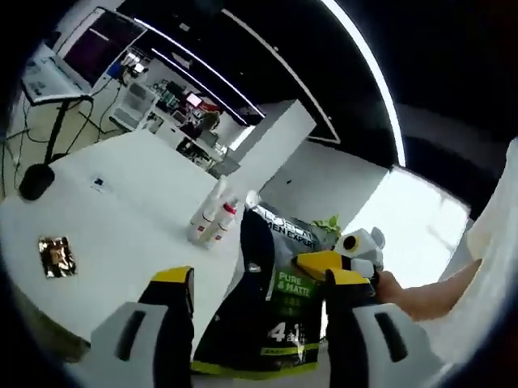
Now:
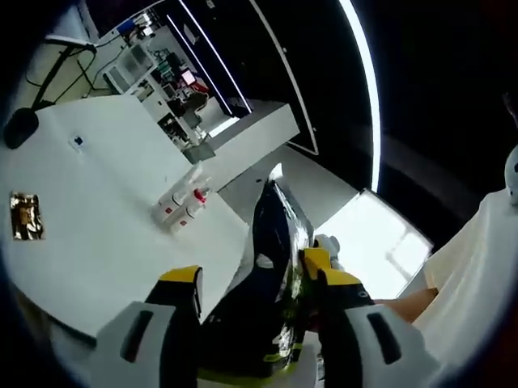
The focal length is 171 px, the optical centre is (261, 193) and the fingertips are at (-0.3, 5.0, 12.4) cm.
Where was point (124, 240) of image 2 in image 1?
[160, 263]
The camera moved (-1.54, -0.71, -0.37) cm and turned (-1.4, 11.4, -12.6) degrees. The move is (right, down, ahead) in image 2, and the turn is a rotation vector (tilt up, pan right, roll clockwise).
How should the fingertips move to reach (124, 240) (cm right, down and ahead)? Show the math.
Same point in image 1: (160, 263)
Lens distortion: too large to triangulate
Depth by eye: about 22.4 cm
Right of the camera: about -24.7 cm
Down from the camera: about 8.4 cm
Offset = (right, down, depth) - fingertips = (-24.7, 8.4, 22.4) - (-0.3, 5.0, 12.4) = (-24.4, 3.4, 10.0) cm
If I closed now, would that point be between the fingertips? no
